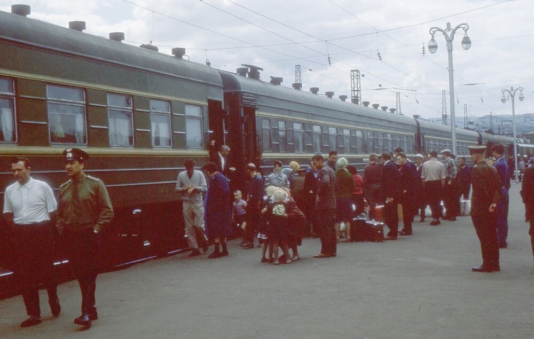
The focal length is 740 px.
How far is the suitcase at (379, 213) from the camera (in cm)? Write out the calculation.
Edge pixels: (380, 205), (380, 222)
Real size: about 41.1 cm
Apparent size = 222 - 205 = 17 px
Distance = focal length * real size / apparent size = 740 * 41.1 / 17 = 1789.1 cm
